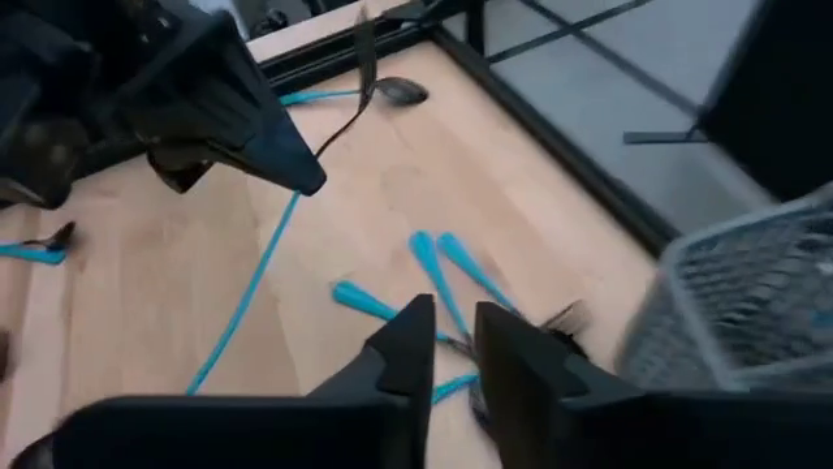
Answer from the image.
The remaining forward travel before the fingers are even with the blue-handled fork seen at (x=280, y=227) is 0.302 meters.
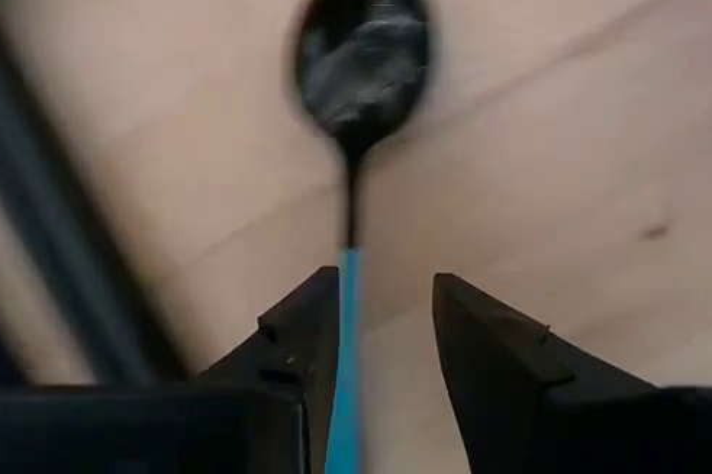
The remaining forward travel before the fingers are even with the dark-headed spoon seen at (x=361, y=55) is 0.041 meters.
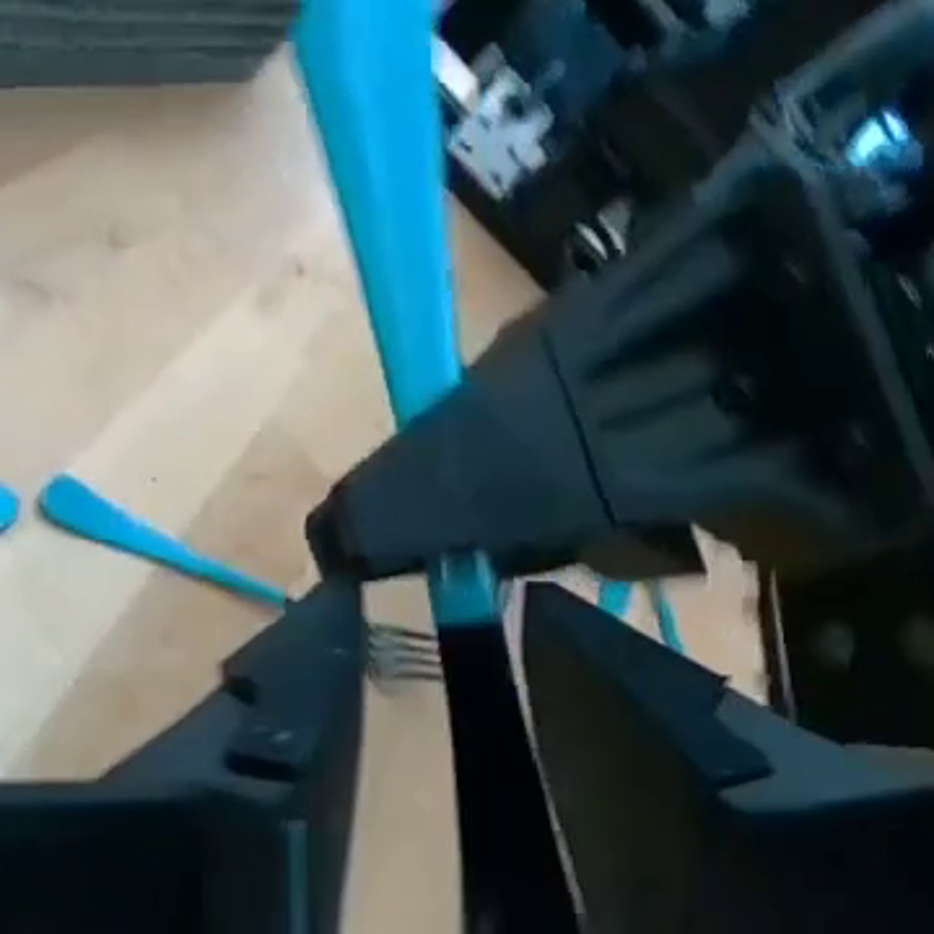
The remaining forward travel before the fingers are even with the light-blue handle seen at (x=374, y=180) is 0.007 meters.
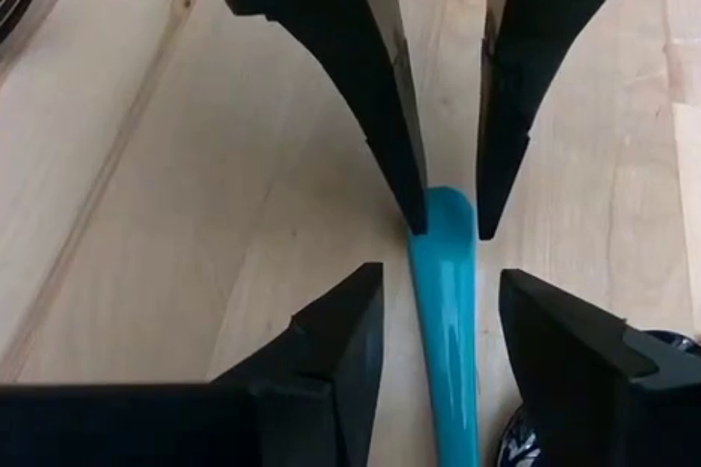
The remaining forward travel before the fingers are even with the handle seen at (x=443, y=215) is 0.041 meters.
